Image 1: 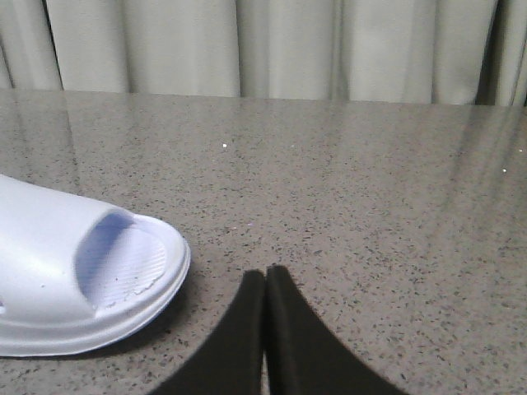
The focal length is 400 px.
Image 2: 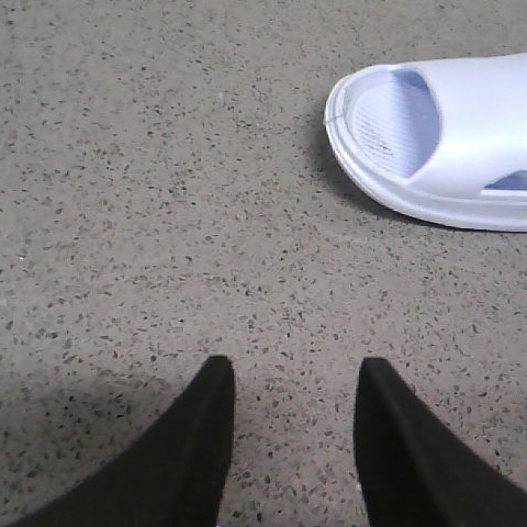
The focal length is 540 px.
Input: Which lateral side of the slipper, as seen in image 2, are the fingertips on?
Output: left
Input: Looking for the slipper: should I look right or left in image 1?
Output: left
